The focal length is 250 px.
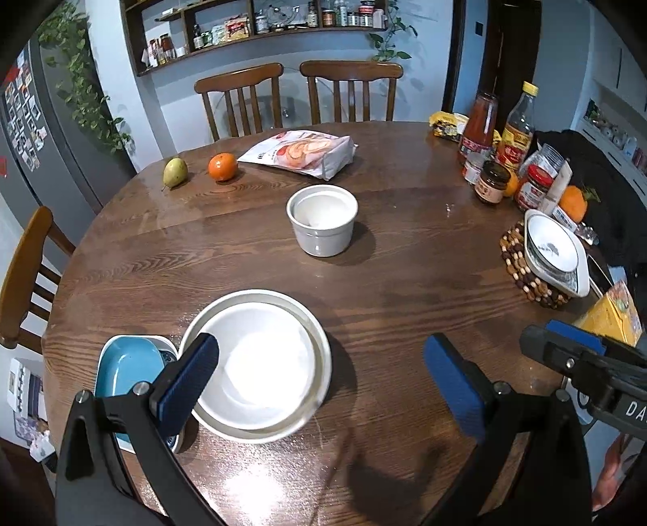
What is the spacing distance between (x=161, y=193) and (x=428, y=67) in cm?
155.1

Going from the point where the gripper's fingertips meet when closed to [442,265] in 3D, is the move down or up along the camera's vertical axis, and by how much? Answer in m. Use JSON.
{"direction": "up", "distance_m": 0.033}

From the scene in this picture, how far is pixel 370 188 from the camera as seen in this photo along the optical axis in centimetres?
41.8

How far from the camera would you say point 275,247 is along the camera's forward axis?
1.131 feet

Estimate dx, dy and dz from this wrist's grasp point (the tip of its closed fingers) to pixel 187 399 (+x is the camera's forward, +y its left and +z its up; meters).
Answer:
(-0.056, 0.053, -0.017)

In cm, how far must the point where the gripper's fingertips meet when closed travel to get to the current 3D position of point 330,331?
14.3

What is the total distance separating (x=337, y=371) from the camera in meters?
0.241

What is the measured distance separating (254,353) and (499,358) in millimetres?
285

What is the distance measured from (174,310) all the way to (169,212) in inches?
9.21

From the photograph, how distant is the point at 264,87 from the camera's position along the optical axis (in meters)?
1.078

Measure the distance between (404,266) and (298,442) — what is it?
247 mm

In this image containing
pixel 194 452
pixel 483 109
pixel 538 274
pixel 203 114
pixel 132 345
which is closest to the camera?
pixel 194 452

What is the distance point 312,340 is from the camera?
208 millimetres

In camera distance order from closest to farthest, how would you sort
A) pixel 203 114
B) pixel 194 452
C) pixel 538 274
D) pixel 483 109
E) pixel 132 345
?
pixel 194 452, pixel 132 345, pixel 538 274, pixel 483 109, pixel 203 114

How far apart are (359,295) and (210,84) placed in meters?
1.220

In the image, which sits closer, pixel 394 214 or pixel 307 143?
pixel 394 214

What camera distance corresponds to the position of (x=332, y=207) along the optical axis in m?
0.330

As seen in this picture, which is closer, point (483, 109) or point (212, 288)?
point (212, 288)

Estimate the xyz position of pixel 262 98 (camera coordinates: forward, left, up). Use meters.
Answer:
(1.135, 0.352, 0.935)

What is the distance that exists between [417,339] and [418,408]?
0.079 meters

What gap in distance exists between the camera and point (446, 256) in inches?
12.72

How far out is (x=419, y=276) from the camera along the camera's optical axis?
30.6 centimetres

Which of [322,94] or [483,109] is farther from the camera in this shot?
[322,94]

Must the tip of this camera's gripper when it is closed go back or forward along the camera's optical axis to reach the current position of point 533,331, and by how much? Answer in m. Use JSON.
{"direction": "back", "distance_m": 0.031}

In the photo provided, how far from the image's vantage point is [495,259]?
0.316 metres

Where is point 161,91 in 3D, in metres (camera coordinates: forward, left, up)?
(0.940, 0.952, 1.007)

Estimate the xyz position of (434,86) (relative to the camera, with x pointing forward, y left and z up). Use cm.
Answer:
(115.7, -69.7, 112.9)
